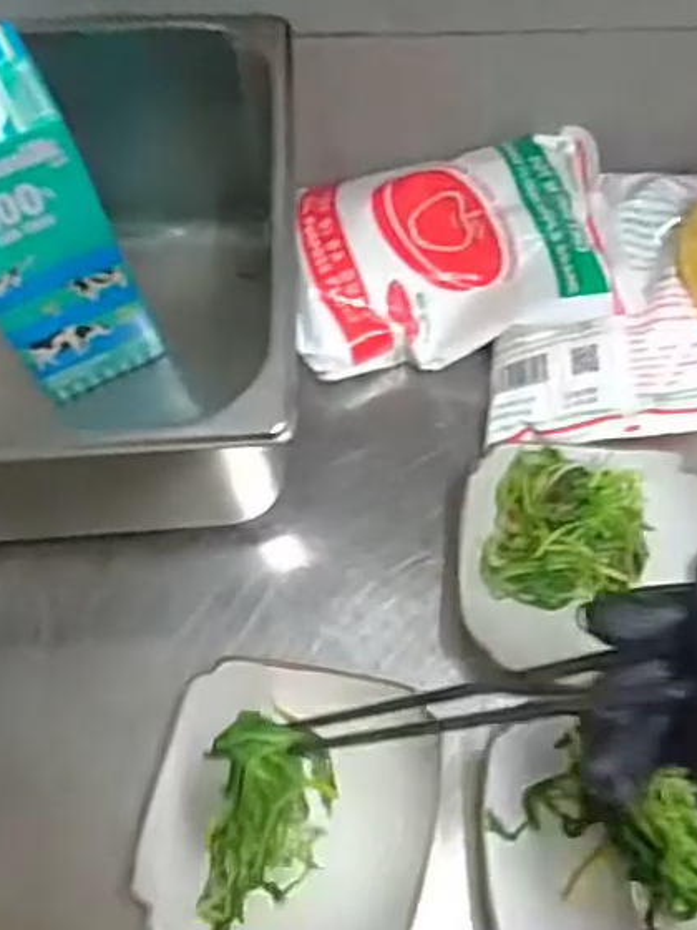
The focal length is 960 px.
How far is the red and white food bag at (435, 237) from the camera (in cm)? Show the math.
Edge pixels: (299, 295), (603, 223)
Actual size ≈ 19.5 cm
Size in pixels = sqrt((603 - 299)^2 + (295 - 223)^2) = 312 px
Depth = focal length * actual size / size in pixels = 960 * 19.5 / 312 = 60.0 cm
